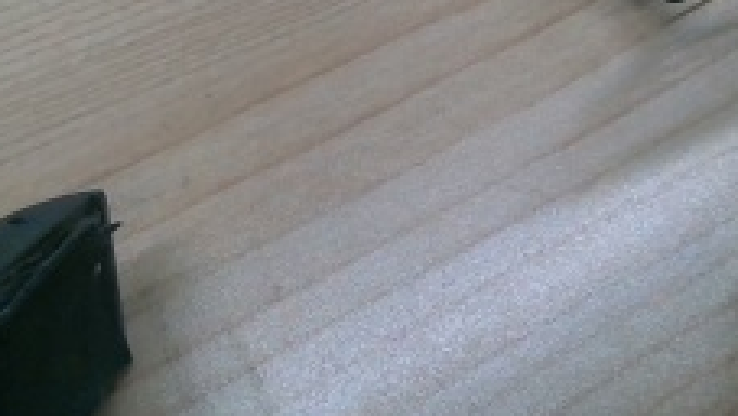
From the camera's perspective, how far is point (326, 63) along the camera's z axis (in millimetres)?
118

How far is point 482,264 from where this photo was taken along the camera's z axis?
0.103m

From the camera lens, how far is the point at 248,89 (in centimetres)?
11.7

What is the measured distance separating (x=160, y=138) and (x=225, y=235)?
2.1 centimetres

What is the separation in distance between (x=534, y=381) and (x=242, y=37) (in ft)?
0.241

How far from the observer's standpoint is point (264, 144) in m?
0.112

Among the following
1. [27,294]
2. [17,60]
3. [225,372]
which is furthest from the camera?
[17,60]

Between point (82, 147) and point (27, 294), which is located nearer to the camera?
point (27, 294)

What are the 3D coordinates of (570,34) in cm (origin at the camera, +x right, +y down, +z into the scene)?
(3.5, -3.0, 11.9)

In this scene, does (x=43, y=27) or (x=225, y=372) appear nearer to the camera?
(x=225, y=372)

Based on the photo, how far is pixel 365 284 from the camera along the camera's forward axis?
102 millimetres

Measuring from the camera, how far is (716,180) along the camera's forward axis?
10.7 centimetres

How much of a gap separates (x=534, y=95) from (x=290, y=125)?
0.131ft

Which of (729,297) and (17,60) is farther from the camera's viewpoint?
(17,60)

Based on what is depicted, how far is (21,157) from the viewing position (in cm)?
11.2

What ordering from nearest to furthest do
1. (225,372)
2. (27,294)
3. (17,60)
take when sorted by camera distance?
(27,294) < (225,372) < (17,60)

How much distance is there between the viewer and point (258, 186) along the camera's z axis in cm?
10.9

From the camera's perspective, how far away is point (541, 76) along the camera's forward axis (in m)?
0.116

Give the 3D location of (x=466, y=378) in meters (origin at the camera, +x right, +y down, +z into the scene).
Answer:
(0.013, 0.023, 0.097)

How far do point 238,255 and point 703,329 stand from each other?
6.7cm

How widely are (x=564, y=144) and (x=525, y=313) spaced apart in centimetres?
2.8

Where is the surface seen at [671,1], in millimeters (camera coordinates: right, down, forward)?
(50, -34, 113)
